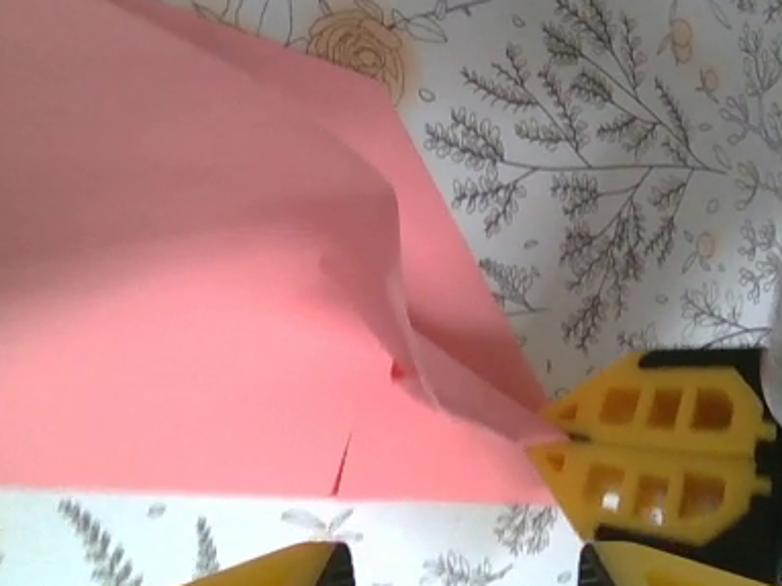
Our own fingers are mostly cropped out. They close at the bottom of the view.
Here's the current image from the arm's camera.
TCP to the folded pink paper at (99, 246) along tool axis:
7.4 centimeters.
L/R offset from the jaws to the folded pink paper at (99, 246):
Left 7.1 centimeters.
